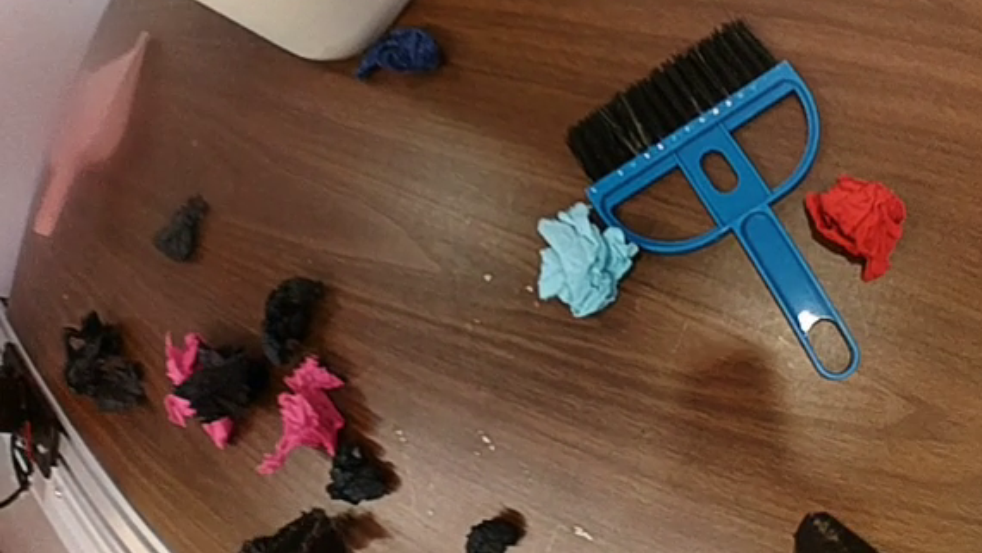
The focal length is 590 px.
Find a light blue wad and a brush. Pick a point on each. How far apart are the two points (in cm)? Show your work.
Light blue wad: pixel (584, 260), depth ≈ 23.6 cm
Brush: pixel (708, 149), depth ≈ 24.4 cm
Gap across the image ≈ 7.2 cm
Depth gap = 24.4 − 23.6 = 0.8 cm
Distance = √(gap across the image² + depth gap²) = √(7.2² + 0.8²) = 7.2 cm
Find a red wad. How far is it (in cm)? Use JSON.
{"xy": [858, 221], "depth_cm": 19.6}
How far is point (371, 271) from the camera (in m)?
0.296
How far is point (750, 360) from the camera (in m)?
0.226
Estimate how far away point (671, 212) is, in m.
0.249
